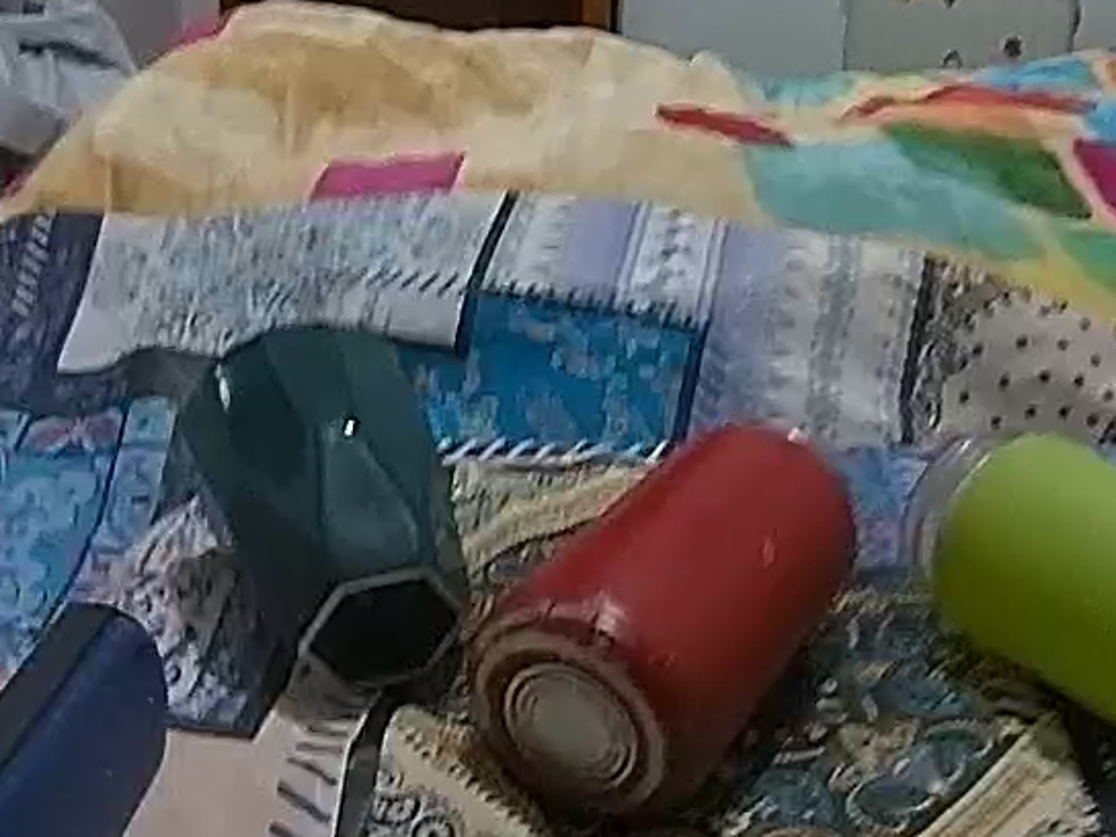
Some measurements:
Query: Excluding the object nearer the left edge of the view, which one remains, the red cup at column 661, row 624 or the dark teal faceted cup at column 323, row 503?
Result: the red cup
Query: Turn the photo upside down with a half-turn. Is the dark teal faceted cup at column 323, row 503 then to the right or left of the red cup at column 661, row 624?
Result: right
